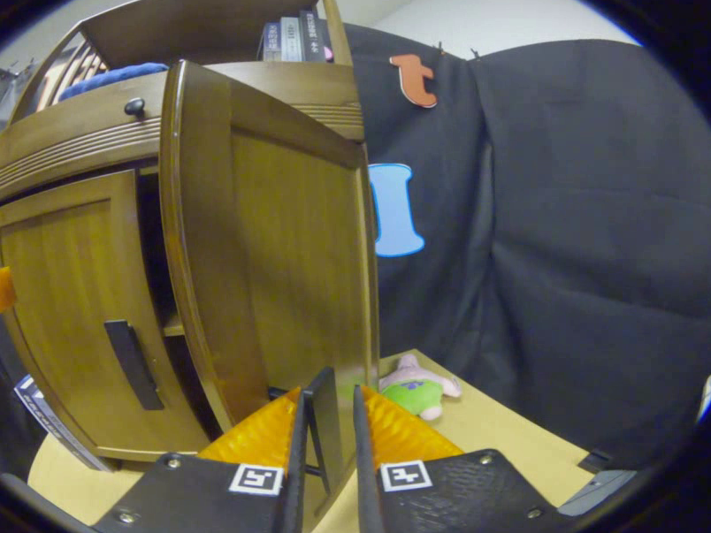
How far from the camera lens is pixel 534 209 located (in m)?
0.88

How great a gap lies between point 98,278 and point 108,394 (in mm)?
203

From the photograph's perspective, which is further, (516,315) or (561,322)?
(516,315)

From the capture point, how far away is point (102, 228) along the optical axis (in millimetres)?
225

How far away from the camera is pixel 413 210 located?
0.89m

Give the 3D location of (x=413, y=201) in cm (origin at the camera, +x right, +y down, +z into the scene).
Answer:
(19.0, -23.6, 88.2)

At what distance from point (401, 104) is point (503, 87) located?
0.50m

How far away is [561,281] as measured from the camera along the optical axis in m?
0.81

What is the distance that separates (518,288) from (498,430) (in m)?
0.67

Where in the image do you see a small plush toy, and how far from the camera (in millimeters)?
(417, 388), 567 millimeters

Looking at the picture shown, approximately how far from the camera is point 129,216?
0.790 feet

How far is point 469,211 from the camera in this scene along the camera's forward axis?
0.98 m

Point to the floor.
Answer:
(511,430)

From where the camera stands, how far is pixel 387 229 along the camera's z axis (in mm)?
847

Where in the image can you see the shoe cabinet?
[68, 160]

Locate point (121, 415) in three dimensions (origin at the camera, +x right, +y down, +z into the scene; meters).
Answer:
(-0.348, 0.260, 0.260)

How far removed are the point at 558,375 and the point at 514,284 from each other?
459 millimetres

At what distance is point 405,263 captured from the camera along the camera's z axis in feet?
2.97

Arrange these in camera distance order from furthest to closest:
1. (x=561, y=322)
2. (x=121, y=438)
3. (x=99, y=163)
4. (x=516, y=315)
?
(x=516, y=315)
(x=561, y=322)
(x=121, y=438)
(x=99, y=163)

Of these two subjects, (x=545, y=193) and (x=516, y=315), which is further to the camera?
(x=516, y=315)
